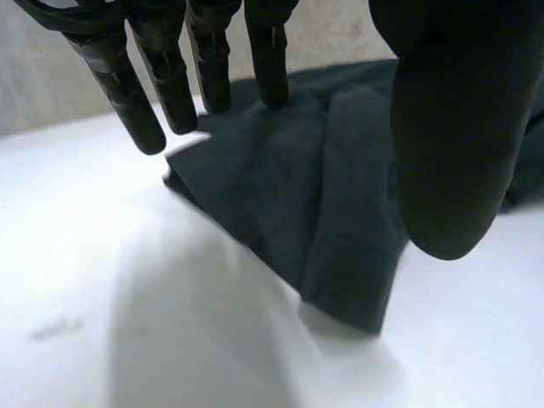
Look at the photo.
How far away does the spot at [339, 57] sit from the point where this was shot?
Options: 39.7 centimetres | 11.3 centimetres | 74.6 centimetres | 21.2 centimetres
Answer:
74.6 centimetres
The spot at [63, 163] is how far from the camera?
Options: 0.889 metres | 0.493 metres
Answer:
0.493 metres
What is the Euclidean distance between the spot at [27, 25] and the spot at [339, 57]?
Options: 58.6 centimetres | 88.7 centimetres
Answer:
58.6 centimetres
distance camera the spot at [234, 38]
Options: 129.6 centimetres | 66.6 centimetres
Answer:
66.6 centimetres
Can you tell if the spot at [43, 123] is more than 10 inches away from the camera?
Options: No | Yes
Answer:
Yes
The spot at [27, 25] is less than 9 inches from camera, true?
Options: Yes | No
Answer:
No
